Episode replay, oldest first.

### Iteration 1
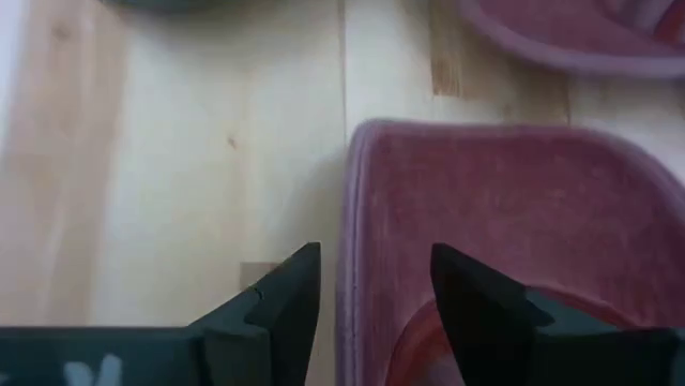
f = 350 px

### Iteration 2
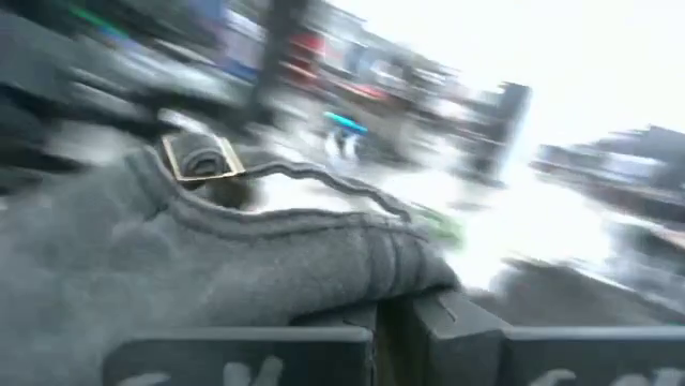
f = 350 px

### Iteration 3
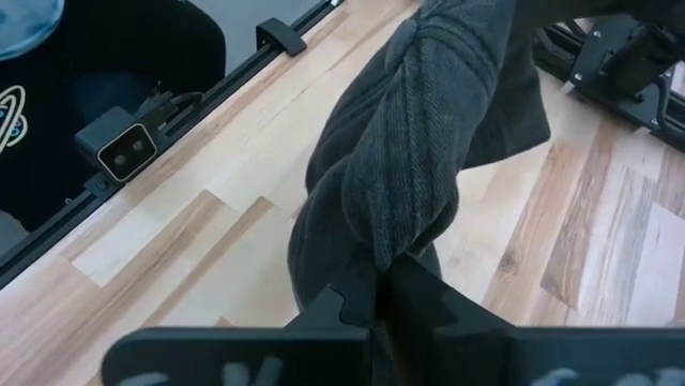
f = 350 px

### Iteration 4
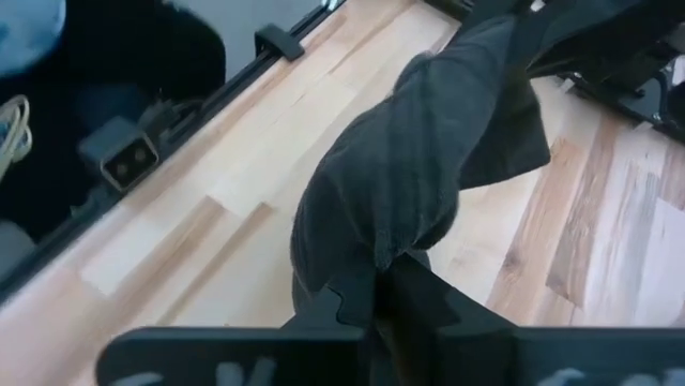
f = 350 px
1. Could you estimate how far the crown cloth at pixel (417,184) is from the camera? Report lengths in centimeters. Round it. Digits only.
10
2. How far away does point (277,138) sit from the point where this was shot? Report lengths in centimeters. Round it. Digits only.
36
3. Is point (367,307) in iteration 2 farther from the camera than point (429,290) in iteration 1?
No
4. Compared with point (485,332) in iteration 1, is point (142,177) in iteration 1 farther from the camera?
Yes
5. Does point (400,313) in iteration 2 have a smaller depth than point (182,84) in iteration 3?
Yes
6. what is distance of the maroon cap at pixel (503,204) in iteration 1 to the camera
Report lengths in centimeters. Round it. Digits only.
15
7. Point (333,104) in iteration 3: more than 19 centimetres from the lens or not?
Yes
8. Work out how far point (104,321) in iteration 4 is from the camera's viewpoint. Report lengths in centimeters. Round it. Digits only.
26
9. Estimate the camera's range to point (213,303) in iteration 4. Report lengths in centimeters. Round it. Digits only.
28
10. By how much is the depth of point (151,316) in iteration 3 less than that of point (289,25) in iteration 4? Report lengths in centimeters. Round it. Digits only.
17
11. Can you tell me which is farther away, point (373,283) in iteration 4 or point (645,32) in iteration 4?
point (645,32) in iteration 4
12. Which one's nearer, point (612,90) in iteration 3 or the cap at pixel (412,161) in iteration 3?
cap at pixel (412,161) in iteration 3
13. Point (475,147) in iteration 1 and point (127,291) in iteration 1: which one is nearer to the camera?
point (127,291) in iteration 1
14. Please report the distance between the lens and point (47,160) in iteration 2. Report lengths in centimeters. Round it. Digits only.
20
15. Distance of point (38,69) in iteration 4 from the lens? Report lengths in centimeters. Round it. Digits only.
65
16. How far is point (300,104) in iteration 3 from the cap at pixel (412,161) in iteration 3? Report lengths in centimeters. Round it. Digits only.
30
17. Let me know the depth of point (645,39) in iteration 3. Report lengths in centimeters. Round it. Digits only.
40
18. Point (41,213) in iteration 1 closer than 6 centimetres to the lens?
No
